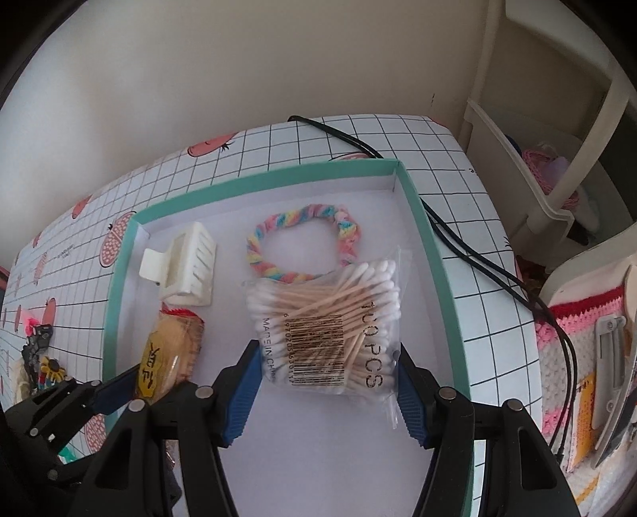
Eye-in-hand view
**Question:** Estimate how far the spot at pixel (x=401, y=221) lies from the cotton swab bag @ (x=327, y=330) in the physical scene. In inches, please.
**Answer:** ~3.7 inches

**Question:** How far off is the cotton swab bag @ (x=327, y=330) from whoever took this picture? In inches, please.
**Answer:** ~4.2 inches

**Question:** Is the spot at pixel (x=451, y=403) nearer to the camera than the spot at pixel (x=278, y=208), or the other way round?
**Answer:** The spot at pixel (x=451, y=403)

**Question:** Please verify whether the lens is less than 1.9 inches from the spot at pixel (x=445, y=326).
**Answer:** Nope

